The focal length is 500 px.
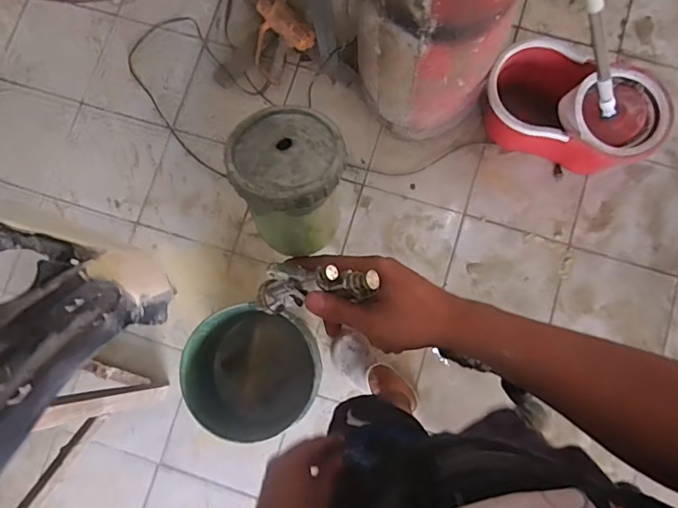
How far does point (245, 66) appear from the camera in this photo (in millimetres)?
1530

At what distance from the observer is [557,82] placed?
4.122 ft

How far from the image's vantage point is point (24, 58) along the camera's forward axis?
62.43 inches

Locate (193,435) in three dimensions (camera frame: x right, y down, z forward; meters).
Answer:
(-0.392, 0.491, 1.363)

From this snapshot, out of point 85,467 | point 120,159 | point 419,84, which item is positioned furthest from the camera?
point 120,159

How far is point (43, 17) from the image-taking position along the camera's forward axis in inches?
63.85

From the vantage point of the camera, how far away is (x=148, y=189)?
4.867 ft

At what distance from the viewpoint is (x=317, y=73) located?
1.478 m

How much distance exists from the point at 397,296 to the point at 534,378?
120mm

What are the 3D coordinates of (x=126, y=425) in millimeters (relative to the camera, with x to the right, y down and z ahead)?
(-568, 459, 1349)

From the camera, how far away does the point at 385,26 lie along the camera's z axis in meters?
1.058

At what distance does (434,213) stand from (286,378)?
0.616 m

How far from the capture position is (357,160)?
1442 millimetres

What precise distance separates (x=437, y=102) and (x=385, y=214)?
0.328m

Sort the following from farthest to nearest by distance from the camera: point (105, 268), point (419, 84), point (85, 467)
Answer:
point (85, 467), point (419, 84), point (105, 268)

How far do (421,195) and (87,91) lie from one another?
106.5cm

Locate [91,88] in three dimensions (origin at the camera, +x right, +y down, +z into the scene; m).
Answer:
(-0.761, -0.508, 1.550)

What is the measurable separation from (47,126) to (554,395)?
164.6cm

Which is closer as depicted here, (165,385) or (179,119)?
(165,385)

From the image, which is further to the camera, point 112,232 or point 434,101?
point 112,232

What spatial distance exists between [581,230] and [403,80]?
0.674 m

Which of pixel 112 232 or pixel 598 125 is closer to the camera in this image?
pixel 598 125

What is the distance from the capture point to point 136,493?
1336 millimetres
